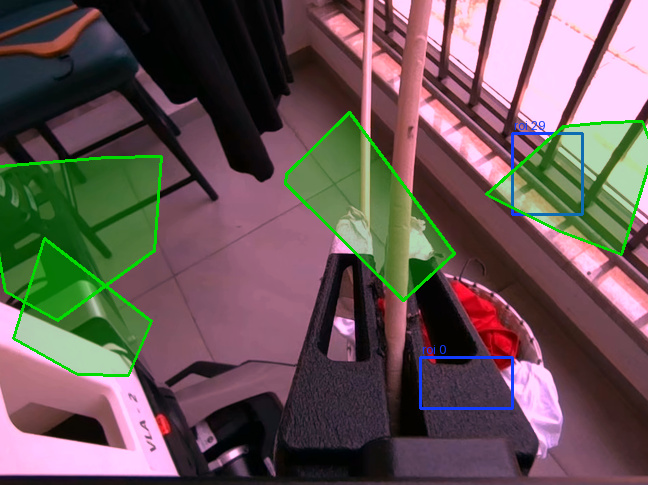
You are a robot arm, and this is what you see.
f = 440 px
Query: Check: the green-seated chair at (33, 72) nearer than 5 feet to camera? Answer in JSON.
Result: {"estimate": true}
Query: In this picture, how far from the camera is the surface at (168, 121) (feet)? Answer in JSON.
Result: {"estimate_ft": 5.4}
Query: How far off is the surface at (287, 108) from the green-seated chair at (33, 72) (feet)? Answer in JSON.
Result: {"estimate_ft": 2.8}
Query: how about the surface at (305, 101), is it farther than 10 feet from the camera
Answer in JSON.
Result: {"estimate": false}
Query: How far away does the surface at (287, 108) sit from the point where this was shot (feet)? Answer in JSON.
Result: {"estimate_ft": 5.5}
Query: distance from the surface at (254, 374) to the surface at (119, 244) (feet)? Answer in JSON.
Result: {"estimate_ft": 2.7}
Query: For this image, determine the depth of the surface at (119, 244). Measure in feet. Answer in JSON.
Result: {"estimate_ft": 5.0}
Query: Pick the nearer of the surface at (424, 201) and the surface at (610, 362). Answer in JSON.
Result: {"estimate": "surface at (610, 362)"}
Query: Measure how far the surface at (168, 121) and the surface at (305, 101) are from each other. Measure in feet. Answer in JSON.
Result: {"estimate_ft": 1.7}
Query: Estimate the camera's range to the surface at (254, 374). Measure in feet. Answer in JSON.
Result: {"estimate_ft": 3.2}
